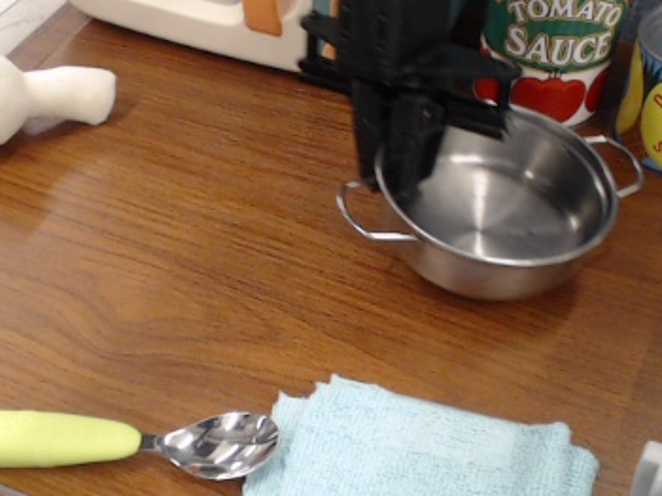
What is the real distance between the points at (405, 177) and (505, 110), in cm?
5.2
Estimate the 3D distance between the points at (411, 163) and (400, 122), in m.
0.019
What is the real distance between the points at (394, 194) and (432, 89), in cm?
5.1
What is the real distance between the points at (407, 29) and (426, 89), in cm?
3.4
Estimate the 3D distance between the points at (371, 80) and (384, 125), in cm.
2.5
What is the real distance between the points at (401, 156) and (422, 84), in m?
0.031
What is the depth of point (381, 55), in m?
0.442
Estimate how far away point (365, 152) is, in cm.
49.6
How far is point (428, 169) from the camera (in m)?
0.507
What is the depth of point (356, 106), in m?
0.487
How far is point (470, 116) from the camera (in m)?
0.467
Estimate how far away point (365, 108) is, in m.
0.484
